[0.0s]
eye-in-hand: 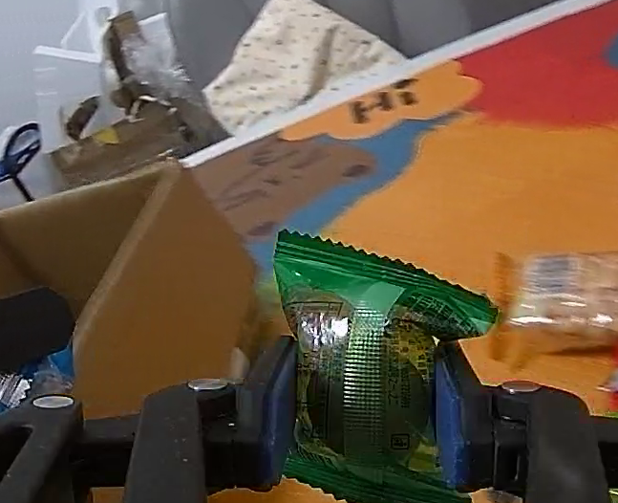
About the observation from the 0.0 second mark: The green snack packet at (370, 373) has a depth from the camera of 130 millimeters.
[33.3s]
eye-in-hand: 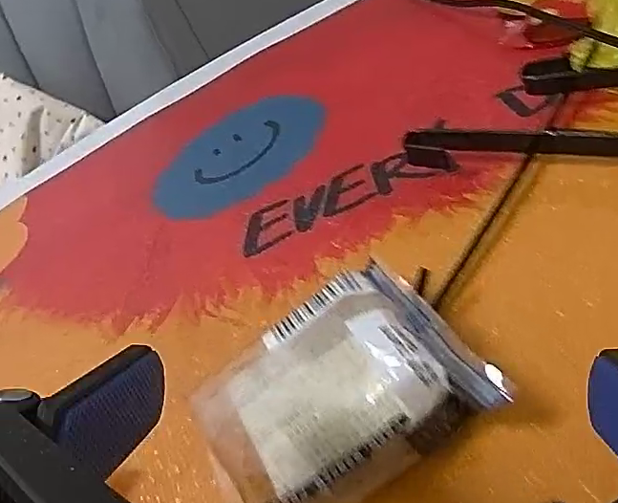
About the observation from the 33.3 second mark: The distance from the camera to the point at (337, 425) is 174 millimeters.
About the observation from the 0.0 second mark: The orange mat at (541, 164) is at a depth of 398 millimeters.
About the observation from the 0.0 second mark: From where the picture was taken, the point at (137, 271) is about 295 millimeters away.
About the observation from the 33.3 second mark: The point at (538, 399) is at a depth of 180 millimeters.
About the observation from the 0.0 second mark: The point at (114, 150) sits 1867 millimeters from the camera.
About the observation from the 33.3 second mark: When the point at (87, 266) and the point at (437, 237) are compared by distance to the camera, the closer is the point at (437, 237).
